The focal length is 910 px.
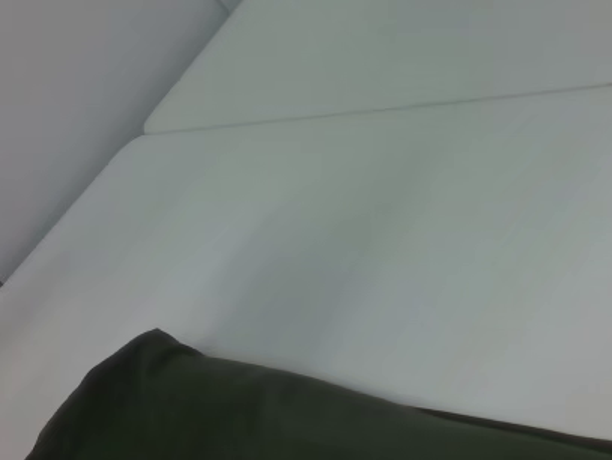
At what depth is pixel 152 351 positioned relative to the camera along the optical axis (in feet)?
1.891

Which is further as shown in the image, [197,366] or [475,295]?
[197,366]

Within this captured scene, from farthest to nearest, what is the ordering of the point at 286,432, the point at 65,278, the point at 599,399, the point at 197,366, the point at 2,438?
the point at 65,278, the point at 2,438, the point at 197,366, the point at 286,432, the point at 599,399

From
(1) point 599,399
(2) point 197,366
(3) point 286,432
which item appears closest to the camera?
(1) point 599,399

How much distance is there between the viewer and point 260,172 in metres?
0.700

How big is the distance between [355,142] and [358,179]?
0.048m

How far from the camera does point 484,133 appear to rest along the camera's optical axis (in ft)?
1.788

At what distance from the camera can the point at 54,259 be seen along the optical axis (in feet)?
2.770

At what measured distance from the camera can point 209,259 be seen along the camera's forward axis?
653 millimetres

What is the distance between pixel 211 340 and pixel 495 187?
0.668ft

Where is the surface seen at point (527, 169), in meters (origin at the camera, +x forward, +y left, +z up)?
(0.497, -0.121, 0.033)

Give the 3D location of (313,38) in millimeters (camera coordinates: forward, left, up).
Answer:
(817, -7, 174)

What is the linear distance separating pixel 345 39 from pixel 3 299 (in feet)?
1.301

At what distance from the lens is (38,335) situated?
0.751 m

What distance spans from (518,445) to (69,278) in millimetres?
518

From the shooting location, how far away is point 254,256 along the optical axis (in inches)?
24.28

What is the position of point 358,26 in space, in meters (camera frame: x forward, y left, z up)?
(0.772, -0.045, 0.175)

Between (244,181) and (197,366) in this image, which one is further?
(244,181)

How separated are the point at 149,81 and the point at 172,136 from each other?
134 millimetres

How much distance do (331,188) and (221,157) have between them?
0.176 meters

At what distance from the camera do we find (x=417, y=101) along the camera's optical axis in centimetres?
62.1

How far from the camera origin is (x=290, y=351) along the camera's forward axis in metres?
0.519
